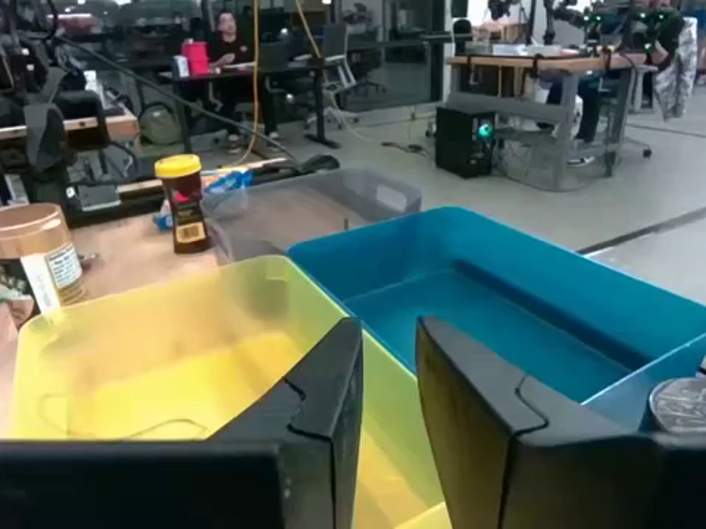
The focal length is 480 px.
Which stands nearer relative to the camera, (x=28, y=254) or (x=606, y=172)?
(x=28, y=254)

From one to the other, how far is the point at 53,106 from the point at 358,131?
5.091 meters

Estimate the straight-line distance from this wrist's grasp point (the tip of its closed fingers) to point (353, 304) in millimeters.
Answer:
335

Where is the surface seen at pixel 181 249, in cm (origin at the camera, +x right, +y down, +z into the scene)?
(-19.9, -1.8, 55.7)

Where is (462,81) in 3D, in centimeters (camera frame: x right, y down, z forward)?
(85.2, -142.3, 370.9)

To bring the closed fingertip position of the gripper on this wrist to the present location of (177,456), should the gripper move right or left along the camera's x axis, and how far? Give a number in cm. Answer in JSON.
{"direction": "left", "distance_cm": 2.3}

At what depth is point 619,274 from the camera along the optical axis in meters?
0.331

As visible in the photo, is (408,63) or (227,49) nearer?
(227,49)

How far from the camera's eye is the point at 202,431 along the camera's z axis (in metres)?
0.308

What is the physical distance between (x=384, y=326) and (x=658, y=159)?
14.174 feet

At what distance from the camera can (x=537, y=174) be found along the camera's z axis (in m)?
3.616

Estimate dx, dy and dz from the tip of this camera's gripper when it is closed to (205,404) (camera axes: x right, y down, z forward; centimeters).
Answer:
(-11.3, 7.9, 22.1)

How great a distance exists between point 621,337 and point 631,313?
2.2 centimetres

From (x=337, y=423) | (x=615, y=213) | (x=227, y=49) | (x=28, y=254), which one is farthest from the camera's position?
(x=227, y=49)

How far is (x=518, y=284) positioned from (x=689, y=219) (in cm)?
299.3

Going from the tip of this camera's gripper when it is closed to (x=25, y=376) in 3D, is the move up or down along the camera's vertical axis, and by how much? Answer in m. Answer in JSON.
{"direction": "down", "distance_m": 0.047}

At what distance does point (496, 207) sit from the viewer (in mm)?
3148

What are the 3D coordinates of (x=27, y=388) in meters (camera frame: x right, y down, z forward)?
(-0.185, 0.071, 0.269)

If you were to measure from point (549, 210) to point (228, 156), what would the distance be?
3137mm

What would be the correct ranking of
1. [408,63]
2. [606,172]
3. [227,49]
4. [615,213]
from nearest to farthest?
[615,213] → [606,172] → [227,49] → [408,63]

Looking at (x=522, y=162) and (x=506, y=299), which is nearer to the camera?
(x=506, y=299)

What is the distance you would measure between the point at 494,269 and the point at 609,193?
3.281m

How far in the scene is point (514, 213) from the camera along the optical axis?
3.049 m

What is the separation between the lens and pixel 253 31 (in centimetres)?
446.8

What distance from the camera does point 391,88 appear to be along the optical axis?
5.599 meters

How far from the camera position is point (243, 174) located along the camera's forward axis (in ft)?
2.158

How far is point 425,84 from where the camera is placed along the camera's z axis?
5700mm
